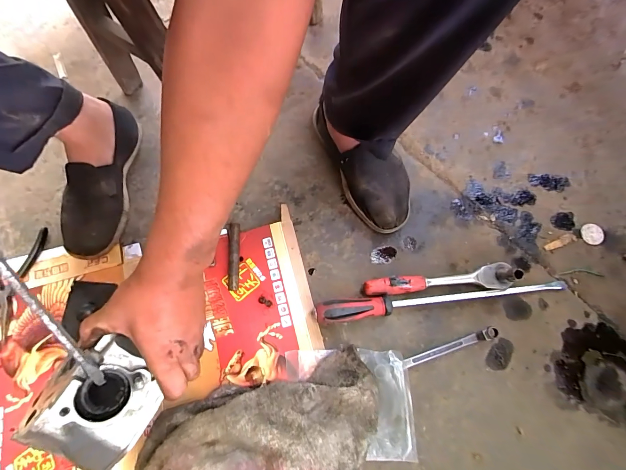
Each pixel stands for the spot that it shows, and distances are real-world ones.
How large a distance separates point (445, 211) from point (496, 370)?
26.0cm

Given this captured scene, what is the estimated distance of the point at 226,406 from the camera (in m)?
0.401

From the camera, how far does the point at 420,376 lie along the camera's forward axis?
48.4cm

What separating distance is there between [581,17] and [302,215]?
0.705m

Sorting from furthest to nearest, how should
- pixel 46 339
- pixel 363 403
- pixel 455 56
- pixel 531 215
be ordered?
1. pixel 531 215
2. pixel 46 339
3. pixel 363 403
4. pixel 455 56

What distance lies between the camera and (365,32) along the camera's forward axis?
27.5 cm

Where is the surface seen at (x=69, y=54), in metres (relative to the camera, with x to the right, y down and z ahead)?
(-0.482, -0.356, 0.629)

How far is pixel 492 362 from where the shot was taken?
48.8 cm

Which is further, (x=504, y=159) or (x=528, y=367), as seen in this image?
(x=504, y=159)

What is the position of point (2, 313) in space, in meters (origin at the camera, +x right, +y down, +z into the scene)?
(-0.482, 0.122, 0.493)

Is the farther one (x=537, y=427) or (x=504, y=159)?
(x=504, y=159)

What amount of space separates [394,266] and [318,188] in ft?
0.604

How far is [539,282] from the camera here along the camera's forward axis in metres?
0.527

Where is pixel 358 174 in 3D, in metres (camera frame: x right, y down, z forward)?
(0.071, -0.096, 0.499)

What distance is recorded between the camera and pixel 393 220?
0.507m

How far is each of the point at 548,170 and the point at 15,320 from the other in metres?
0.933

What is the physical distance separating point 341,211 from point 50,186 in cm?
51.2

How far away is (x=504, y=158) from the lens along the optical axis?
58.5 centimetres

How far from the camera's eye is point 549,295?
1.700ft

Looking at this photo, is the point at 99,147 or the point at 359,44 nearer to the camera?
the point at 359,44

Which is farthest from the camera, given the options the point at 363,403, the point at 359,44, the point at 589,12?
the point at 589,12

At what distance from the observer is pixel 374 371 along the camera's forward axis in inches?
18.49

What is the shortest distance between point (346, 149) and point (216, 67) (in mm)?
318
